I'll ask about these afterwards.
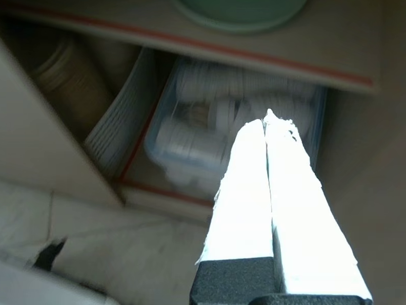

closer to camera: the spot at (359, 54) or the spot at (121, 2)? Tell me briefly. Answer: the spot at (359, 54)
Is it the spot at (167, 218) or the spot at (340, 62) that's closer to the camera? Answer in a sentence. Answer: It's the spot at (340, 62).
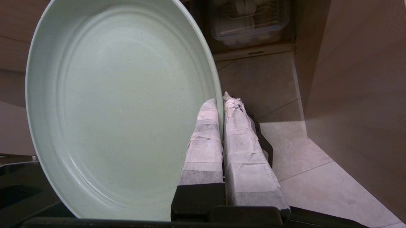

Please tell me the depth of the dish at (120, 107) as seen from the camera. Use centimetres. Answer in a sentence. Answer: It's roughly 19.2 cm from the lens.
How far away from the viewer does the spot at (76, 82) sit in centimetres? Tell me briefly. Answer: Depth: 20.0 cm.
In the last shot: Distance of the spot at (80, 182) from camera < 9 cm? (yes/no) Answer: No
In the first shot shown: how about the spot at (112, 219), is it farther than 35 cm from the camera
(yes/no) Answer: Yes
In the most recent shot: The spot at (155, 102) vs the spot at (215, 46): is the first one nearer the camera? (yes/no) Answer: Yes
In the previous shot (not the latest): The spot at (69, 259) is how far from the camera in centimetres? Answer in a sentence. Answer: The spot at (69, 259) sits about 80.2 cm away.
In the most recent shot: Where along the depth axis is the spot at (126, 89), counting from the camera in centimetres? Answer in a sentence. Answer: It's about 18.7 cm away.
